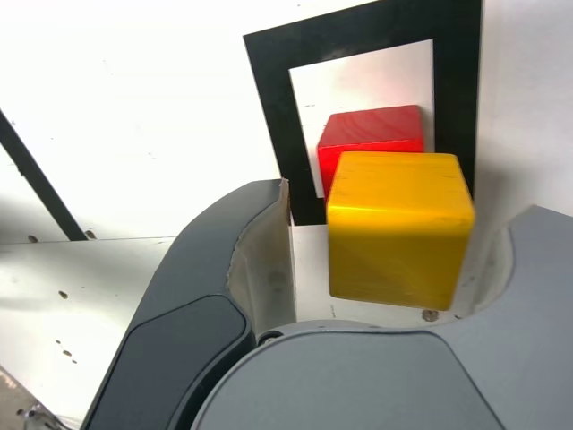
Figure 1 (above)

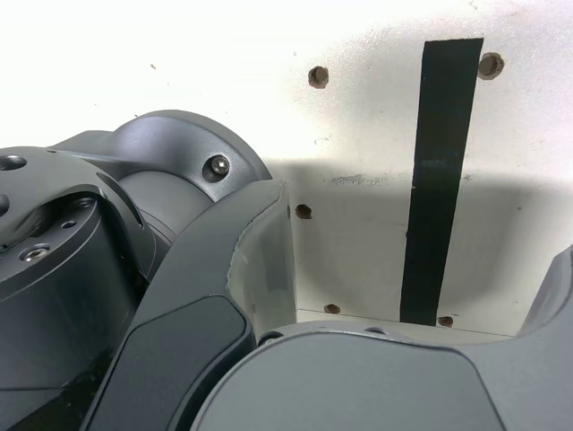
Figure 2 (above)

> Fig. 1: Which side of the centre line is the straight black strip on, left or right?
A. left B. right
A
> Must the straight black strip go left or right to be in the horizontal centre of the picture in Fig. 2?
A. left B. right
A
